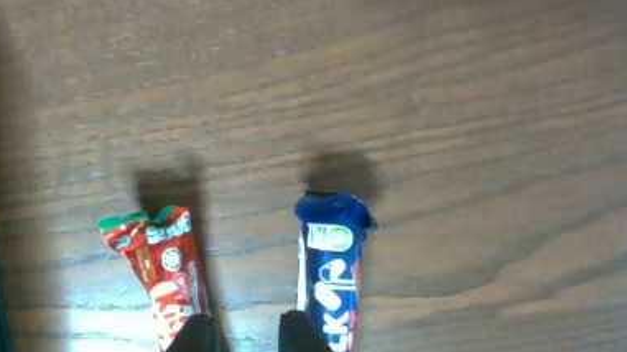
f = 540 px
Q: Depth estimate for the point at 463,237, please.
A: 255 millimetres.
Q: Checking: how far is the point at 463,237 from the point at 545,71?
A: 83 millimetres.
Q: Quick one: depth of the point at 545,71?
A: 251 millimetres.
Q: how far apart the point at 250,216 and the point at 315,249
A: 39 millimetres.
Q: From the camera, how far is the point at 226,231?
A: 248 millimetres.
